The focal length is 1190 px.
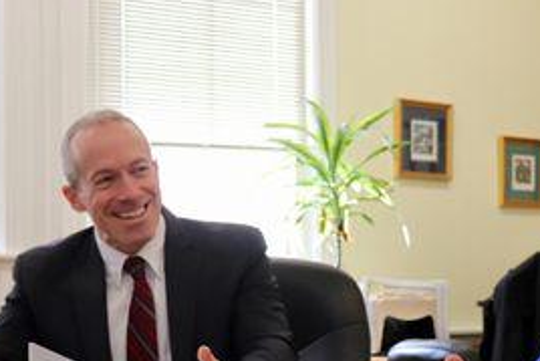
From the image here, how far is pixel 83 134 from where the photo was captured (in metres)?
2.77

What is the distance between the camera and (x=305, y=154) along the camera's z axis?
5389 millimetres

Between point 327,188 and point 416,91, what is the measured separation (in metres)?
1.01

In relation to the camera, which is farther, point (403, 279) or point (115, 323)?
point (403, 279)

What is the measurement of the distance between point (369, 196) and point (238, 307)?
300cm

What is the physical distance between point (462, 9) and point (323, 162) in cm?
138

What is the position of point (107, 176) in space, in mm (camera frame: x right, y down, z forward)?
(-354, -8, 2656)

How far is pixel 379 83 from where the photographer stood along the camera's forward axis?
19.7ft

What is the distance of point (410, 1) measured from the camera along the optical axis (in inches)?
242

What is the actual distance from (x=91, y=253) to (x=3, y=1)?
2.62 meters

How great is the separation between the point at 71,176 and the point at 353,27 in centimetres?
335

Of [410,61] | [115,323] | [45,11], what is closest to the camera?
[115,323]

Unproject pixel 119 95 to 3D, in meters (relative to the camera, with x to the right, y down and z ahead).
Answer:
(-0.65, -0.37, 5.29)

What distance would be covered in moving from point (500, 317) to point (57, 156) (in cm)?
198

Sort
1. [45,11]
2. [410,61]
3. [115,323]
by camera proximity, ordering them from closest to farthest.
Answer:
[115,323]
[45,11]
[410,61]

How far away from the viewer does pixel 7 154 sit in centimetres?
495

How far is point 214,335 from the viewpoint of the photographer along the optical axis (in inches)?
101

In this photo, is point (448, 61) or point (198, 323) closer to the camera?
point (198, 323)

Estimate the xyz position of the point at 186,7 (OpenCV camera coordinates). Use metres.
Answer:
(-0.38, -0.78, 5.52)

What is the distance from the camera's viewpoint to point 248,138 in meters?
5.61

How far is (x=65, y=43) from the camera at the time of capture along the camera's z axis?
5.10m

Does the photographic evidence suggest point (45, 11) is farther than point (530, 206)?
No

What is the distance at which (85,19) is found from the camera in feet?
17.0
